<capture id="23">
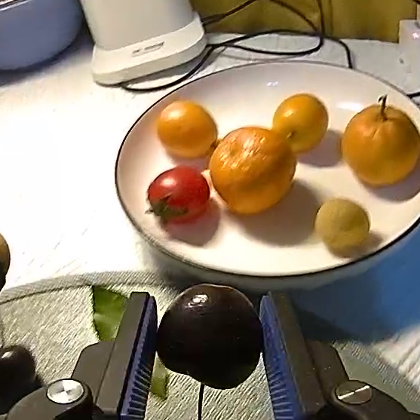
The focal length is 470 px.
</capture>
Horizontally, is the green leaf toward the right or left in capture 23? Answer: Left
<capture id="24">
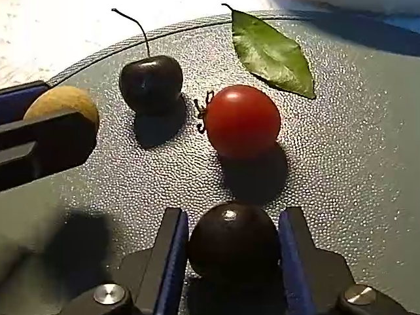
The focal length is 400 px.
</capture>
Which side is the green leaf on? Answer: Right
